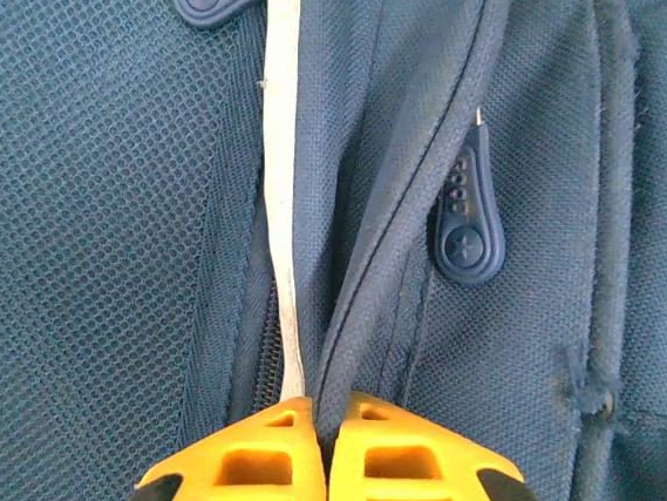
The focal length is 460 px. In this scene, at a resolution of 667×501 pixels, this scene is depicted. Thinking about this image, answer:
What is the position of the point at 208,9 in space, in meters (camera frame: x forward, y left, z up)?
(0.102, 0.029, 0.055)

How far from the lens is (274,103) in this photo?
0.09 m

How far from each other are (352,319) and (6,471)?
9.0cm

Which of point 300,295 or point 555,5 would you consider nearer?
point 300,295

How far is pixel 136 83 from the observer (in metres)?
0.11

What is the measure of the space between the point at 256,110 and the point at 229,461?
0.233 feet

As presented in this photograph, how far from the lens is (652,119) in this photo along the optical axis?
114 millimetres

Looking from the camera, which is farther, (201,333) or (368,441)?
(201,333)

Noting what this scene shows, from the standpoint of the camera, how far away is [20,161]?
0.344ft

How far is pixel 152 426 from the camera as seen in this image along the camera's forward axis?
0.333 feet

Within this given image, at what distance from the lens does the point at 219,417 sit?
10.0 cm

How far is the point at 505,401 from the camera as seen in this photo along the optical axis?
0.11 m

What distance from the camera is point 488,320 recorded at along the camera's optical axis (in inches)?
4.32

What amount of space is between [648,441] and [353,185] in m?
0.10

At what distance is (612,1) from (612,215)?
53 millimetres

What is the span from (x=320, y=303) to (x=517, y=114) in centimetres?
6.9

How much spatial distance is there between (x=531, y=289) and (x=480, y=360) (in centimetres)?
2.1

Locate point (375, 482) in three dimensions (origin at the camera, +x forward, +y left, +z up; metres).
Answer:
(0.061, -0.006, -0.031)

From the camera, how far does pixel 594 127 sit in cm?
10.9

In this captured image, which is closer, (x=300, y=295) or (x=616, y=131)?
(x=300, y=295)

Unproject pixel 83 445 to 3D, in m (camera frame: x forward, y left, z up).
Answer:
(0.102, 0.057, -0.044)
